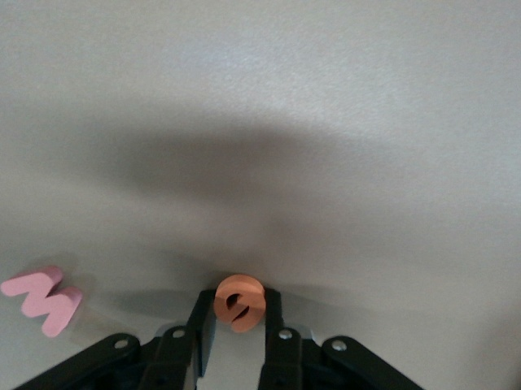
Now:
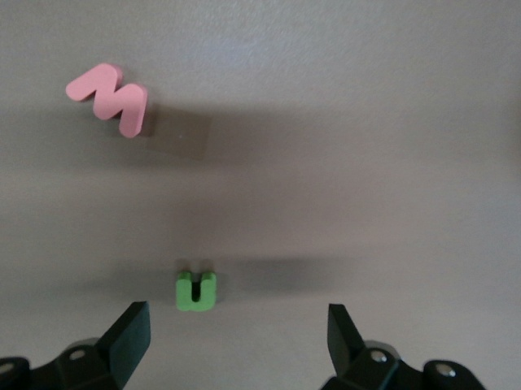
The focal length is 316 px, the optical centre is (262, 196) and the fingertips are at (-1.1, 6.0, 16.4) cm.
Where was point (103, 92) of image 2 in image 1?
[35, 295]
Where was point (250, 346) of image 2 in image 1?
out of view
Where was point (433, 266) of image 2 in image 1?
out of view
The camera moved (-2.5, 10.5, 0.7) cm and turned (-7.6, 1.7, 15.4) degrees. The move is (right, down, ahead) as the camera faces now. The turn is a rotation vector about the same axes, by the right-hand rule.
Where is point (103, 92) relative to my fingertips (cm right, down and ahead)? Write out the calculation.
Same point in image 1: (35, 295)
Lens distortion: small
Corrected for the turn = (35, 295) rotated by (7.6, -1.7, -15.4) degrees = (59, 308)
Disparity in y = 308 - 92 = 216 px
Pixels from centre = 308 - 196 = 112 px
Depth = (focal length × move down - pixels from centre × move ahead) / disparity = (316 × 10.5 - 112 × 0.7) / 216 = (3318 - 78.4) / 216 = 3239.6 / 216 = 15.0 cm
Right of the camera = (x - centre x) × depth / focal length = (103 - 262) × 15.0 / 316 = -7.5 cm
Down from the camera = (y - centre y) × depth / focal length = (92 - 196) × 15.0 / 316 = -4.9 cm
From the fingertips = (right, down, depth) - fingertips = (-7.5, -4.9, 15.0) - (-1.1, 6.0, 16.4) = (-6.4, -10.9, -1.4) cm
Would the fingertips close on that exact spot? no
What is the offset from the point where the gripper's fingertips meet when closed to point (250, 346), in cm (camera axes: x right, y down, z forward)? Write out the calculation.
Same point in image 1: out of view, so can't triangulate
Depth by eye ≈ 21.6 cm
Right of the camera = (x - centre x) × depth / focal length = (250 - 262) × 21.6 / 316 = -0.8 cm
Down from the camera = (y - centre y) × depth / focal length = (346 - 196) × 21.6 / 316 = 10.3 cm
From the fingertips = (right, down, depth) - fingertips = (-0.8, 10.3, 21.6) - (-1.1, 6.0, 16.4) = (0.3, 4.3, 5.2) cm
Would the fingertips close on that exact spot? no
